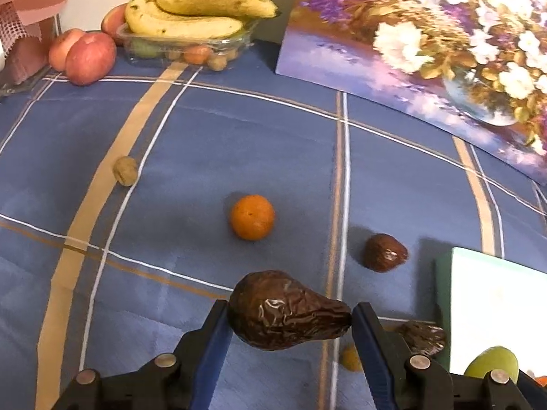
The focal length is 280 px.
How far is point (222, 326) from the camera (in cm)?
9.6
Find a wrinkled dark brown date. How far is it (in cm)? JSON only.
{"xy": [285, 316], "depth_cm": 9.8}
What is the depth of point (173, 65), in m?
0.313
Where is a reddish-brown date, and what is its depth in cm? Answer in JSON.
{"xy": [384, 252], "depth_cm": 22.8}
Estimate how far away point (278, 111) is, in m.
0.304
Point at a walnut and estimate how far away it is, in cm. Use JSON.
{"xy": [125, 171], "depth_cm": 21.5}
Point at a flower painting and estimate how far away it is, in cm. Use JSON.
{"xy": [446, 24], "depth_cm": 24.9}
